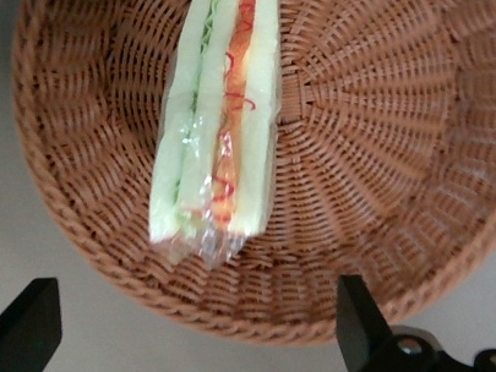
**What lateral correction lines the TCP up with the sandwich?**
Left by 9 millimetres.

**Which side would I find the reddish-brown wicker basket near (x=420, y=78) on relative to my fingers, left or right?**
Right.

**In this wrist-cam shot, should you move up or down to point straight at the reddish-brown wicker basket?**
Up.

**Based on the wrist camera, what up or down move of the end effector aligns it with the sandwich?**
Up by 50 millimetres.

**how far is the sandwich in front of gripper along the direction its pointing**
Around 62 millimetres.

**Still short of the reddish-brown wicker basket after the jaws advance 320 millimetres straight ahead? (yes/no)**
No.

